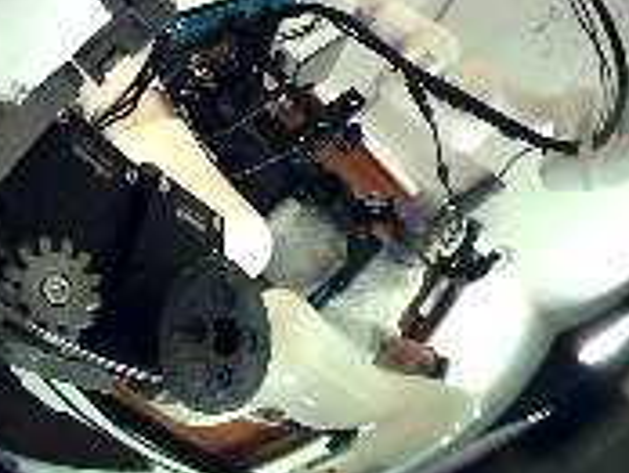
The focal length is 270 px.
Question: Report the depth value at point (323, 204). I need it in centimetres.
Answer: 82.1

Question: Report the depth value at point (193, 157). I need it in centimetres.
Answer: 23.3

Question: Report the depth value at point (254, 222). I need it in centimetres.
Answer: 25.5

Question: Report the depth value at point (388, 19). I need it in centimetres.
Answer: 38.0

